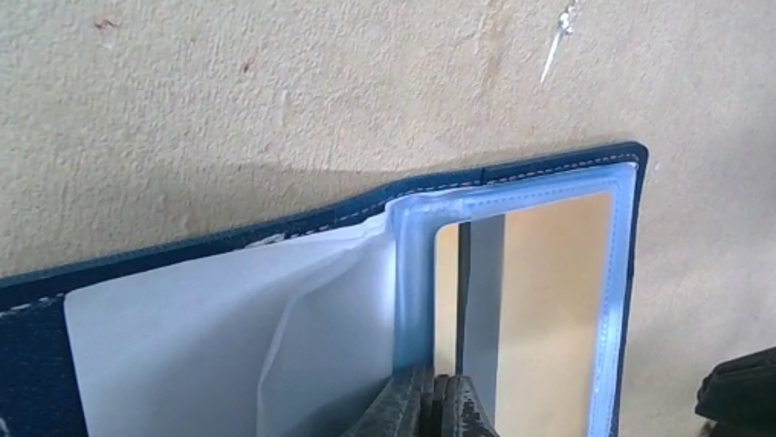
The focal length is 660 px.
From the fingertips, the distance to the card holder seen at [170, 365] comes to 0.06 m.
